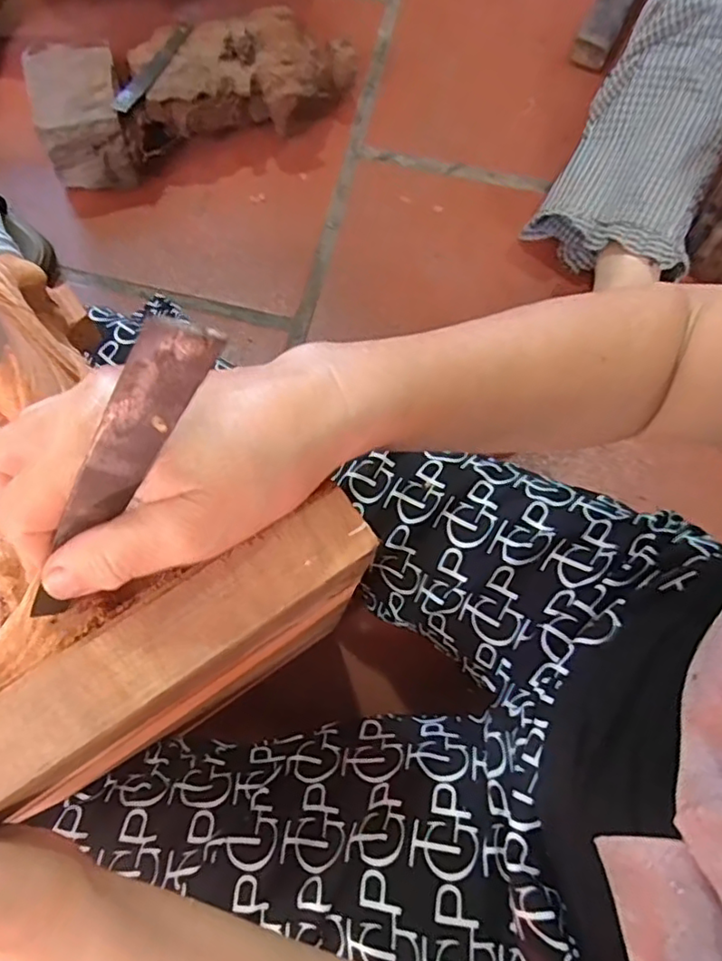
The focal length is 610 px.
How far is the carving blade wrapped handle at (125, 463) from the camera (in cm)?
19.2
